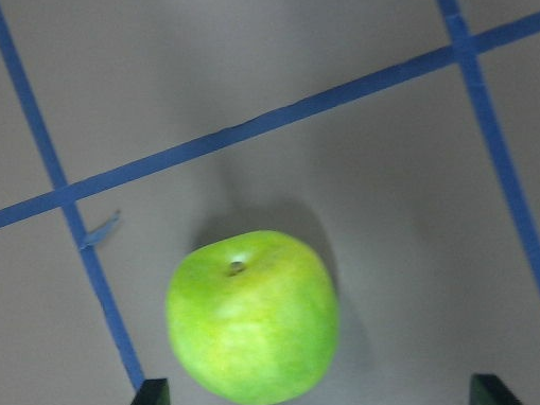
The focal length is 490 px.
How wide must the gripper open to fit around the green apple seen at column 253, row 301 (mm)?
80 mm.

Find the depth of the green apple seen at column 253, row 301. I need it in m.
0.215 m.

